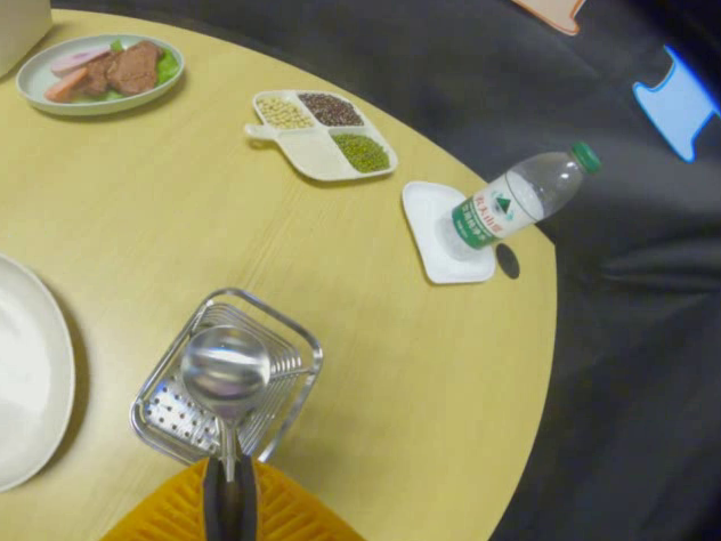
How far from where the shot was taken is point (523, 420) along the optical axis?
1.383ft

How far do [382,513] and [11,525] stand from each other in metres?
0.334

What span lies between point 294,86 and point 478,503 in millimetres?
654

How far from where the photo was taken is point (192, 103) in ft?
1.216

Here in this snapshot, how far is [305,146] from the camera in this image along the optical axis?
0.394 meters

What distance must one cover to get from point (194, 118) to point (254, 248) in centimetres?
19.8

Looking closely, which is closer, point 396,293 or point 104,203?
point 104,203

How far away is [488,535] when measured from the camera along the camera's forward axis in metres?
0.340

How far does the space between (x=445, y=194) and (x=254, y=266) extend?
28.5cm

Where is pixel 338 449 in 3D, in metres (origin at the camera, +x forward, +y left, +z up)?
(0.292, 0.010, -0.175)

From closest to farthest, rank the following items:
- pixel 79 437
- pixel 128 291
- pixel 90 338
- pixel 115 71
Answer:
pixel 79 437, pixel 90 338, pixel 128 291, pixel 115 71

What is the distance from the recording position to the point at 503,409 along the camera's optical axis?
0.409m

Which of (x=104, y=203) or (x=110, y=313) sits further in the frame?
(x=104, y=203)

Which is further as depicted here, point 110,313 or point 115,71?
point 115,71

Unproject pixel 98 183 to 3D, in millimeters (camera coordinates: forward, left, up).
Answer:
(280, 234, 105)

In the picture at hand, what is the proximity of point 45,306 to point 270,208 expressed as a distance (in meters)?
0.230

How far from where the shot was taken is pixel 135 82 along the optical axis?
316mm

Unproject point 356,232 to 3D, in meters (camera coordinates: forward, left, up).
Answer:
(0.393, 0.003, 0.046)

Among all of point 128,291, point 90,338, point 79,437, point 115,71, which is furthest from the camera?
point 115,71

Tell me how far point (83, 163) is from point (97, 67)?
0.159 meters

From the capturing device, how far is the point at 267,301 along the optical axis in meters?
0.314

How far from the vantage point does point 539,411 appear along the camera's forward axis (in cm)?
44.4

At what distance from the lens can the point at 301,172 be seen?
39.3 cm
